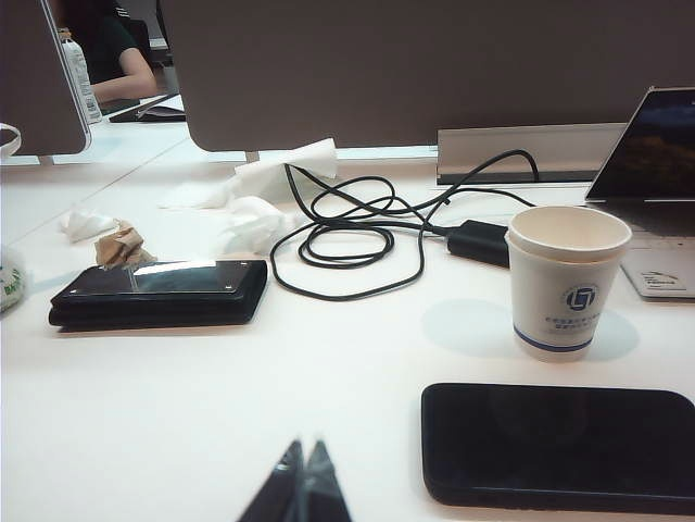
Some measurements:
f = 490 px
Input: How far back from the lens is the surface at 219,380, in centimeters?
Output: Close to 36.2 cm.
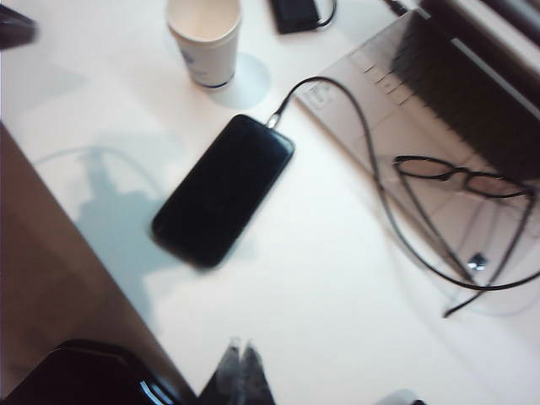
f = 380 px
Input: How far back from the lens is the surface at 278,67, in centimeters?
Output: Close to 46.4 cm.
